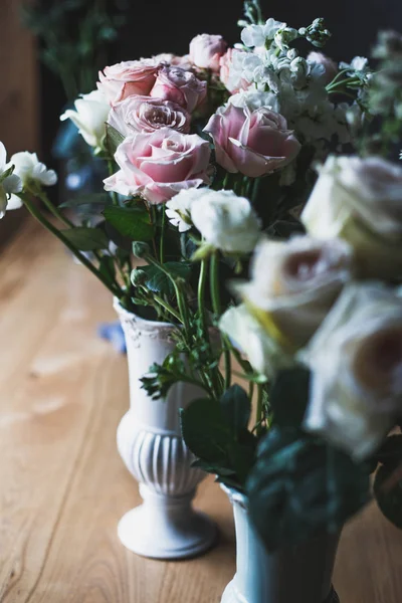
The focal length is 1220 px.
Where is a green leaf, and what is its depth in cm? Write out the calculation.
Position in the image: (303, 488)
Endpoints: (249, 498), (368, 474)
Apparent size = sqrt((368 - 249)^2 + (498 - 474)^2) = 121 px
Physical size ≈ 6.3 cm
Distance = focal length * physical size / apparent size = 1220 * 6.3 / 121 = 63.5 cm
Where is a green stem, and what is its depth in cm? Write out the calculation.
Position in the image: (218, 314)
Endpoints: (212, 253), (229, 386)
Apparent size = sqrt((229 - 212)^2 + (386 - 253)^2) = 134 px
Physical size ≈ 7.8 cm
Distance = focal length * physical size / apparent size = 1220 * 7.8 / 134 = 71.0 cm
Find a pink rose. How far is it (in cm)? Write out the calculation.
Position in the image: (160, 165)
Endpoints: (104, 180), (210, 152)
Apparent size = sqrt((210 - 104)^2 + (180 - 152)^2) = 110 px
Physical size ≈ 6.8 cm
Distance = focal length * physical size / apparent size = 1220 * 6.8 / 110 = 75.4 cm
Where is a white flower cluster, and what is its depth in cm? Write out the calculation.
Position in the image: (292, 83)
Endpoints: (241, 38), (354, 132)
Apparent size = sqrt((354 - 241)^2 + (132 - 38)^2) = 147 px
Physical size ≈ 9.9 cm
Distance = focal length * physical size / apparent size = 1220 * 9.9 / 147 = 82.2 cm
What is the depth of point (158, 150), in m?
0.750
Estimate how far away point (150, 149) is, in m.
0.761
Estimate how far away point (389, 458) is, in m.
0.711
